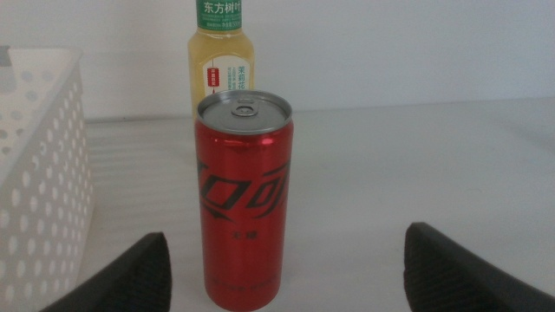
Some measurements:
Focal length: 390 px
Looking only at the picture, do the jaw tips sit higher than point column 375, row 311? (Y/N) Y
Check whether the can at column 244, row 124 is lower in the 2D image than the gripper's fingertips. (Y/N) N
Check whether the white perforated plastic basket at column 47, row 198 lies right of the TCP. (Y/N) N
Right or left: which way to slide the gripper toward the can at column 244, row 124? left
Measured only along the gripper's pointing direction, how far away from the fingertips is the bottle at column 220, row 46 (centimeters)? 27.5 centimeters
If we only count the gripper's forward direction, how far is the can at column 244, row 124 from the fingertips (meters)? 0.107 meters
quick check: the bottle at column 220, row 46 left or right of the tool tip left
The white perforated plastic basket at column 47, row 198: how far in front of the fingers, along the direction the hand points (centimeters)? 11.0 centimeters
